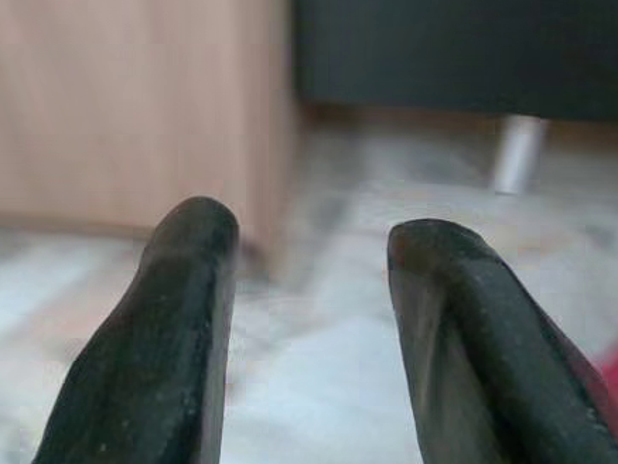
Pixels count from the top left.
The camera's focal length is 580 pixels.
- Compute the depth of point (x=201, y=102) in camera coordinates.
- 0.651 m
- Compute the depth of point (x=67, y=313) in camera coordinates.
- 0.811 m
- Compute the depth of point (x=383, y=98) in camera coordinates.
- 0.819 m
- Compute the depth of point (x=23, y=37) in camera coordinates.
- 0.620 m
- Compute the depth of point (x=531, y=334) in camera coordinates.
- 0.067 m
- Compute the depth of point (x=202, y=108) in camera coordinates.
- 0.657 m
- Let me know the depth of point (x=142, y=169).
- 0.740 m
